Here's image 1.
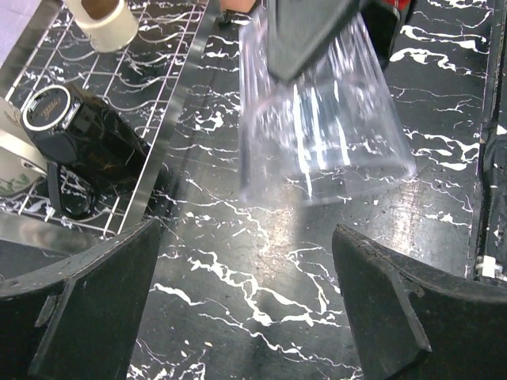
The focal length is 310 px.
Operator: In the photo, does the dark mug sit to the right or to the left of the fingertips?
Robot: left
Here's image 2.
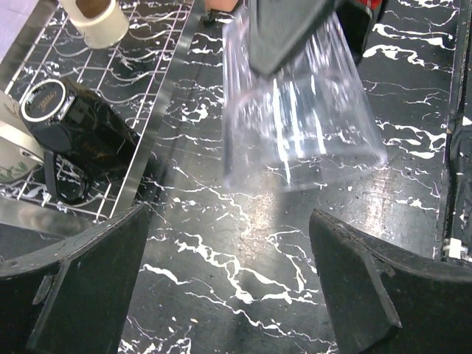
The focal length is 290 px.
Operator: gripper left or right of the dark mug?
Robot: right
